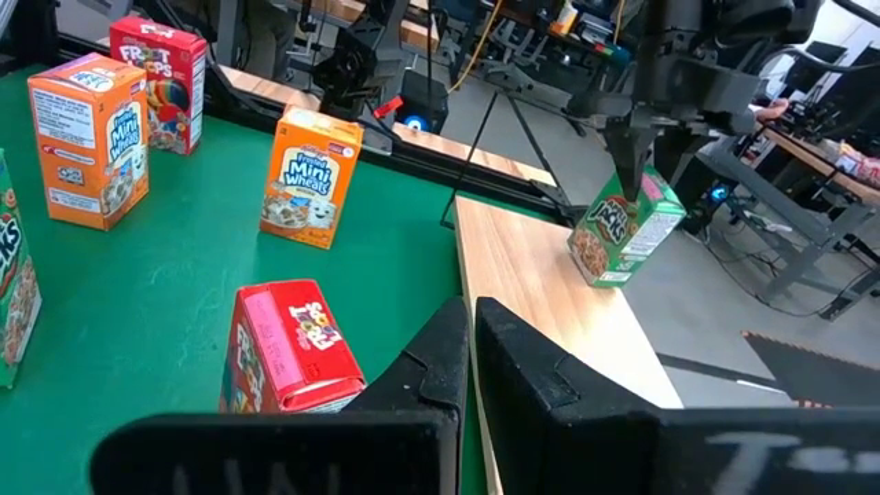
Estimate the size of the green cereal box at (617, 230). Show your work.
Real size ≈ 12.7 cm
Opposite edges: (582, 270), (664, 179)
Size in pixels = √((664 - 582)² + (270 - 179)²) = 122 px
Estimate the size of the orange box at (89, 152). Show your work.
Real size ≈ 13.2 cm
Opposite edges: (86, 55), (92, 226)
Size in pixels = √((92 - 86)² + (226 - 55)²) = 171 px
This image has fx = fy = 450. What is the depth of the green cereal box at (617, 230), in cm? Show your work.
Depth = focal length × real size / size in pixels = 450 × 12.7 / 122 = 46.8 cm
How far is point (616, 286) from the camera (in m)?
0.495
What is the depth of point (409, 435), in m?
0.035
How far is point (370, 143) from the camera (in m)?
0.641
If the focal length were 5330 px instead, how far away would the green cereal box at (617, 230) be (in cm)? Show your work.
Depth = focal length × real size / size in pixels = 5330 × 12.7 / 122 = 554.8 cm
